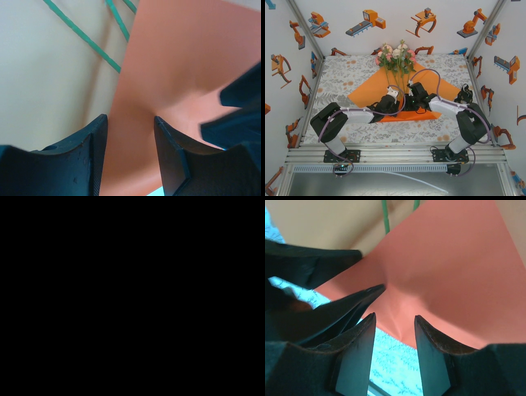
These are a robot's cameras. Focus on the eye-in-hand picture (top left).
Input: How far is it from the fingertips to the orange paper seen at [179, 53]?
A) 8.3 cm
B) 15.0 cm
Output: A) 8.3 cm
